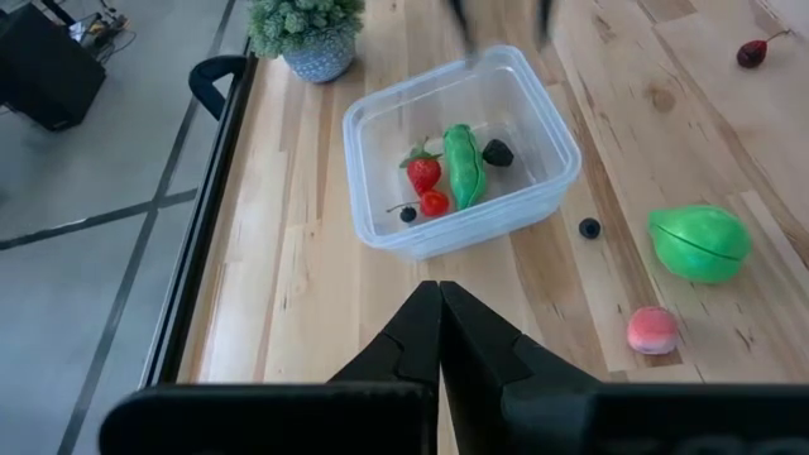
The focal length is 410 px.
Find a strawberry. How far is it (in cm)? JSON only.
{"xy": [422, 164], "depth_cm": 37.0}
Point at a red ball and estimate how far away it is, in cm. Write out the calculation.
Position in the image: (652, 322)
Endpoints: (652, 307), (652, 354)
Span in the image = 354 - 307 = 47 px
Physical span ≈ 2.8 cm
Distance from the camera = focal length * physical span / span in the image = 410 * 2.8 / 47 = 24.4 cm
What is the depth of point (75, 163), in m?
2.723
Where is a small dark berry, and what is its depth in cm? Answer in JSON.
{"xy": [588, 226], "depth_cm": 30.8}
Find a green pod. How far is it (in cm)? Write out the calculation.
Position in the image: (462, 156)
Endpoints: (449, 169), (481, 162)
Span in the image = sqrt((481 - 449)^2 + (169 - 162)^2) = 33 px
Physical span ≈ 2.8 cm
Distance from the camera = focal length * physical span / span in the image = 410 * 2.8 / 33 = 34.8 cm
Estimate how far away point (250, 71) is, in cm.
60.1
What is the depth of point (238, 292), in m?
0.396
